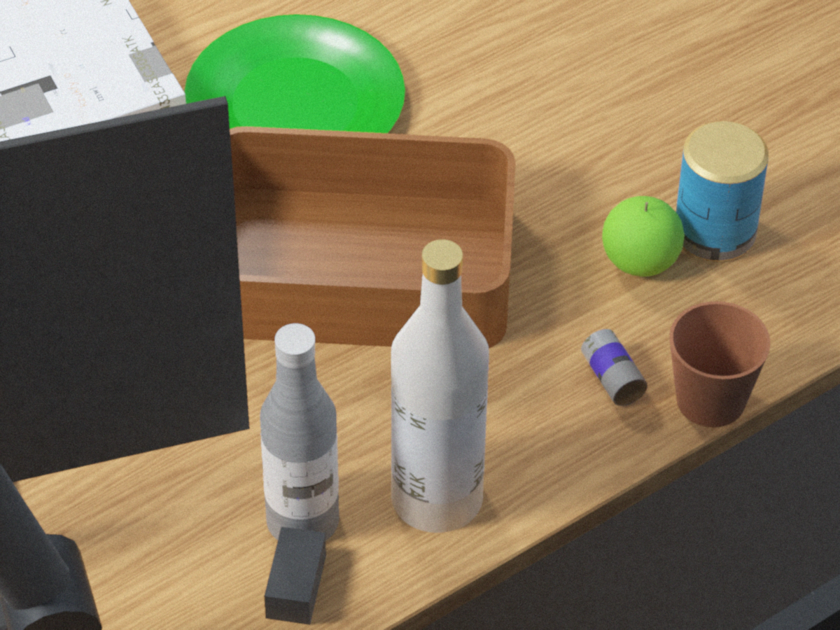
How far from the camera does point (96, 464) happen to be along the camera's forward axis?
223.0 cm

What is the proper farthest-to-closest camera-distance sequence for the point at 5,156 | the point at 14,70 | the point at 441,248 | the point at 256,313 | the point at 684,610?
the point at 684,610 > the point at 14,70 > the point at 256,313 > the point at 441,248 > the point at 5,156

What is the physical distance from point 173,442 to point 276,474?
0.292ft

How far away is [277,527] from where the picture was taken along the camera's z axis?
2167mm

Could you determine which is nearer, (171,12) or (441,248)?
(441,248)

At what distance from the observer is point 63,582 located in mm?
1950

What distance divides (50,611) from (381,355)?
474mm

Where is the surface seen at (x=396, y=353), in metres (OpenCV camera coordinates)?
(-0.018, 0.030, 2.059)

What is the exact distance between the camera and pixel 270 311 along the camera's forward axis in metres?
2.288

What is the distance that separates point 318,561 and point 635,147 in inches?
22.25

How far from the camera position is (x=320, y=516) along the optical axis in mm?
2151

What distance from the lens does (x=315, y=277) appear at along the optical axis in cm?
236.1

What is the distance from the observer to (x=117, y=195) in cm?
190.0

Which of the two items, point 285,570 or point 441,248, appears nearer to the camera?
point 441,248

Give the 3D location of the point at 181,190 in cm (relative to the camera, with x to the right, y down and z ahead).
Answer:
(-17.1, -8.9, 191.5)

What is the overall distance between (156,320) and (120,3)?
58.7 cm

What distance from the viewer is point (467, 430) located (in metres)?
2.095
